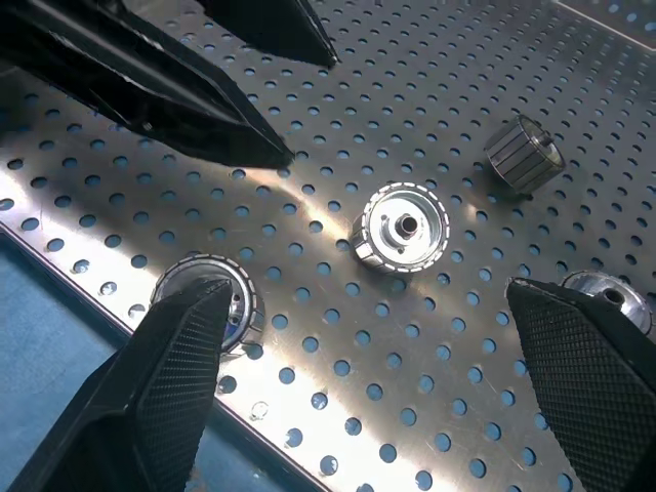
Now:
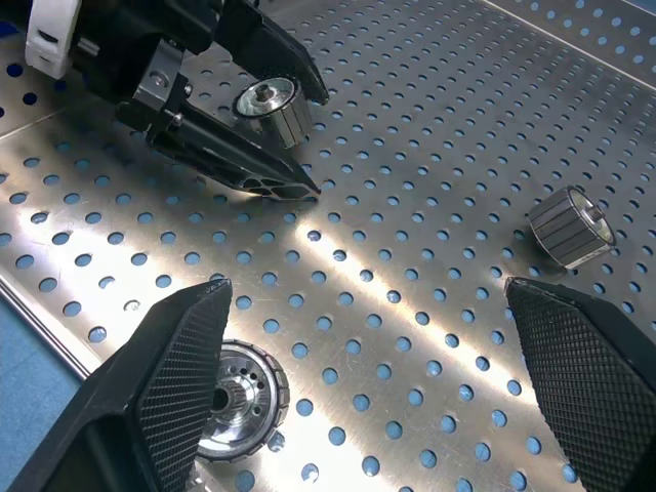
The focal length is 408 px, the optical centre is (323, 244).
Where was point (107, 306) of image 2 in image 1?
[89, 240]
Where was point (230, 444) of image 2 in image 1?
hidden
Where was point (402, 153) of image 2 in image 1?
[366, 95]
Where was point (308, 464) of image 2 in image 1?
[284, 367]
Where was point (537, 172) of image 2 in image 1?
[496, 110]
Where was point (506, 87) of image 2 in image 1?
[468, 32]
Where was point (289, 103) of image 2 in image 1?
moved
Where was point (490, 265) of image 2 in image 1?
[451, 194]
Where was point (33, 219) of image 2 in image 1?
[10, 164]
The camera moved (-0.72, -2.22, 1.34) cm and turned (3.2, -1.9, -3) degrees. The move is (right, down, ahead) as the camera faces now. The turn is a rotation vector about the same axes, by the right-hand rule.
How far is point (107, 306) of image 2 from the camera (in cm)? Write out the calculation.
In image 1: (89, 240)
Lens distortion: small
Without the rotation = (89, 240) rotated by (-3.2, 1.9, 3) degrees = (107, 251)
Parallax in y = 251 − 306 = -55 px
Pixels from centre = 251 − 244 = 7 px
Depth = (focal length × move down − pixels from centre × move ahead) ÷ parallax = (408 × (-2.22) − 7 × 1.34) ÷ (-55) = (-905.76 − 9.38) ÷ (-55) = -915.14 ÷ (-55) = 16.6 cm
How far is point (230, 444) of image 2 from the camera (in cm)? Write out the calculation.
In image 1: hidden, so can't triangulate
Depth by eye ≈ 12.5 cm
